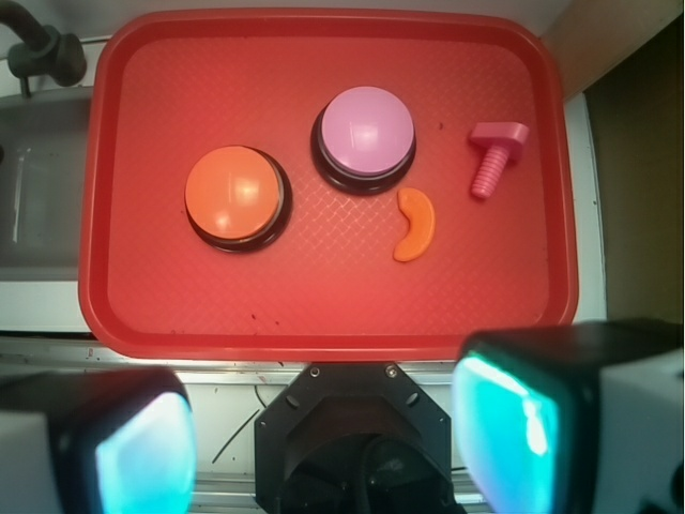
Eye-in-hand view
Prompt: is pixel (93, 43) more distant from the lens than pixel (407, 140)
Return a boolean.
Response: True

Prompt: is pixel (369, 450) more distant from the lens than the tray @ (321, 311)
Return a boolean.
Response: False

Prompt: How far back from the lens is pixel (447, 277), in meters?
Response: 0.299 m

Prompt: From this vantage point, how far off is pixel (217, 256), in meters?
Response: 0.295 m

Prompt: What is the true 3D distance from the tray @ (321, 311) to pixel (93, 43), in meters?
Response: 0.332 m

